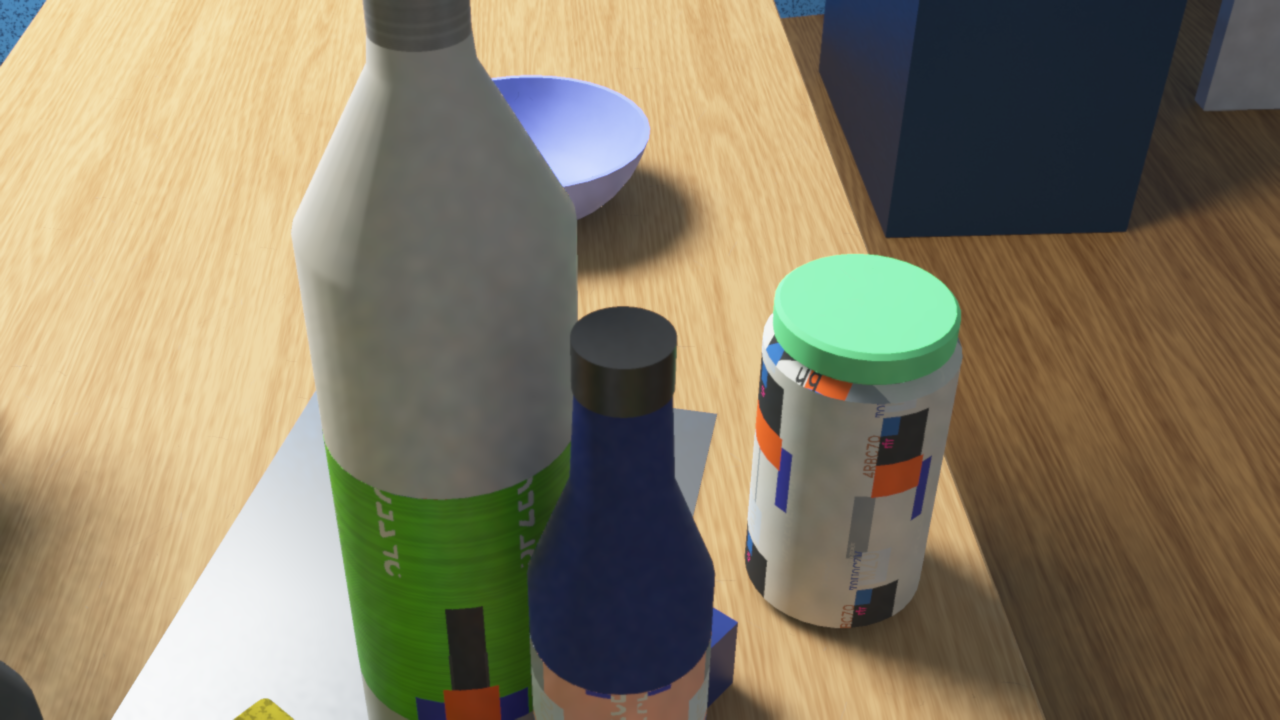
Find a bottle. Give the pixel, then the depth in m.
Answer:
[621, 542], 0.407 m

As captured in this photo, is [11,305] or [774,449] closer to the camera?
[774,449]

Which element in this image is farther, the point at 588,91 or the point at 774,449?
the point at 588,91

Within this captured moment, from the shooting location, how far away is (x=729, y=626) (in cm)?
55.8

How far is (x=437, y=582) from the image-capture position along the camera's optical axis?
465 millimetres

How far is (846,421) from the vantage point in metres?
0.532

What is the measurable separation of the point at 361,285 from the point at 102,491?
33.9cm

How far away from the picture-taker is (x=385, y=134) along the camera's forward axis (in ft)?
1.280

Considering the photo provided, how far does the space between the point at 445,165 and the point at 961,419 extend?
1934 millimetres

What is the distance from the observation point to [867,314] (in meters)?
0.538

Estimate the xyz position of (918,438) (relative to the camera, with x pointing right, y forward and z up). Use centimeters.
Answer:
(10.9, 54.3, -3.1)

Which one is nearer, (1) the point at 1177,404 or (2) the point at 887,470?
(2) the point at 887,470

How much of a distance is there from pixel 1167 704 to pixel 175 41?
1.426m

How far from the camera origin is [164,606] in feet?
2.009

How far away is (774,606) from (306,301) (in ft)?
0.909

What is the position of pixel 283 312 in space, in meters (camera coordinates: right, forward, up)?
(-0.205, 0.795, 0.027)

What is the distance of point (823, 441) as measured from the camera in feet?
1.778

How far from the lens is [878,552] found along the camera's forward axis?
1.886ft
